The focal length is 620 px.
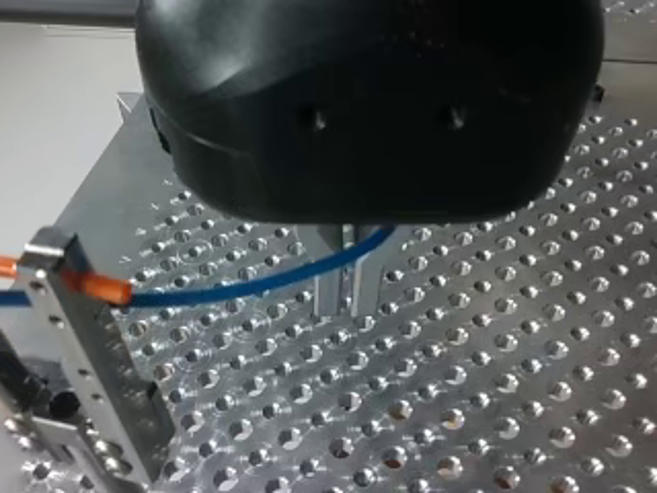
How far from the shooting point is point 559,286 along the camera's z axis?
0.947 ft

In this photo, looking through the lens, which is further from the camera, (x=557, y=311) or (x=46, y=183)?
(x=46, y=183)

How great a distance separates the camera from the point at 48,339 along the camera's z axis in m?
0.28

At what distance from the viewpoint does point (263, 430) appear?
0.793 ft

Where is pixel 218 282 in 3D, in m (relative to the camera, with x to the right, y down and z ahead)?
(-0.053, 0.017, 0.296)

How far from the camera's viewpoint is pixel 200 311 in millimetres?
284

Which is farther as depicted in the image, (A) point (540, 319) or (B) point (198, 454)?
(A) point (540, 319)

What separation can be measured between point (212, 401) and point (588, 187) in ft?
0.73

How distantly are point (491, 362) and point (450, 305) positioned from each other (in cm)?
3.3

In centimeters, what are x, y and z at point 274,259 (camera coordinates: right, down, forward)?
(-2.7, 0.7, 30.6)

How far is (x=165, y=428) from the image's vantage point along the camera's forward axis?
0.389ft

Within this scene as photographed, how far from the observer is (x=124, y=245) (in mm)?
314

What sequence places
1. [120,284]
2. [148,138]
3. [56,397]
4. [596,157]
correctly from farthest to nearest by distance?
[148,138] → [596,157] → [56,397] → [120,284]

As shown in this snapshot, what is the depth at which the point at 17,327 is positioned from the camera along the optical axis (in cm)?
28.1

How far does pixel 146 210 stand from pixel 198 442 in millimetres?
141

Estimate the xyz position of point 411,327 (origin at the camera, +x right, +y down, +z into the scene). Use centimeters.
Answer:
(3.6, 3.6, 27.6)

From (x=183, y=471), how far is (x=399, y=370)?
95 millimetres

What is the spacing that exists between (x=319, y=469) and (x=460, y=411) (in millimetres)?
60

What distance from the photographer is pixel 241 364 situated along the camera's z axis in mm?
267

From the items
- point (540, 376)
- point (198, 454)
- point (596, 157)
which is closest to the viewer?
point (198, 454)

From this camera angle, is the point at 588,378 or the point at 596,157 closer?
the point at 588,378

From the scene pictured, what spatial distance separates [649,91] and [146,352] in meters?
0.33

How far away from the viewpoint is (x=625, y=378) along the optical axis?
255 millimetres
